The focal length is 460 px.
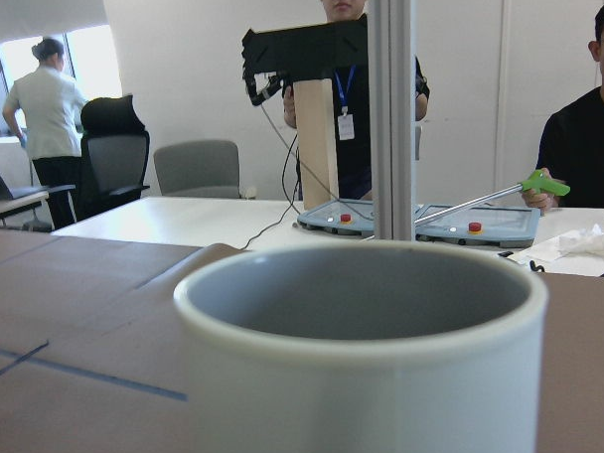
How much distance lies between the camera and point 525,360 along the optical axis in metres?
0.08

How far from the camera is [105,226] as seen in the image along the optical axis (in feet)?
4.96

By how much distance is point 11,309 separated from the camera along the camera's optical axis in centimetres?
74.1

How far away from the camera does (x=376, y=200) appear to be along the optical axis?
728 mm

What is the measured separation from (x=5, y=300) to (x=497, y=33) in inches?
91.53

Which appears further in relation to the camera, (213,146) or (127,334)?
(213,146)

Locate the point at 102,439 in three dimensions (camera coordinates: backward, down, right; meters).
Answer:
(-0.441, 0.205, -0.191)

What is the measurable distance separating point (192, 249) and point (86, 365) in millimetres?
393

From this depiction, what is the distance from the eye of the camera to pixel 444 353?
0.07 m

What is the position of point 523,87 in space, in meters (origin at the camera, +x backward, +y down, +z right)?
(-2.272, -0.686, 1.094)

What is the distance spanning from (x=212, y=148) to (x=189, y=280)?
2.34 metres

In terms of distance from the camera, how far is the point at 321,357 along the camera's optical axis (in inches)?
2.78

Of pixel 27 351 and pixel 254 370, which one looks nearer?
pixel 254 370

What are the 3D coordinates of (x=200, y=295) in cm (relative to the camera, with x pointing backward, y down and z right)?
(-11.6, 1.7, -2.6)

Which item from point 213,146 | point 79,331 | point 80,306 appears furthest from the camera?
point 213,146

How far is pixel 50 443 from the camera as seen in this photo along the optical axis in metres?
0.44

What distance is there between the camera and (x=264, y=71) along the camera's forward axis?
139.8 cm

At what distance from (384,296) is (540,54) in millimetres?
2497

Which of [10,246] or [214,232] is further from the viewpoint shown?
[214,232]

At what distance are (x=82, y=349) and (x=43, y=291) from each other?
26.1cm

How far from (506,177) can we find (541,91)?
1.473 feet

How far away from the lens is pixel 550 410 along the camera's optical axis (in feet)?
1.39

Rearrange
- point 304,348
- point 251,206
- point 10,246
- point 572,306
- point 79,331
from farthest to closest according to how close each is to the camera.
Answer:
point 251,206
point 10,246
point 79,331
point 572,306
point 304,348
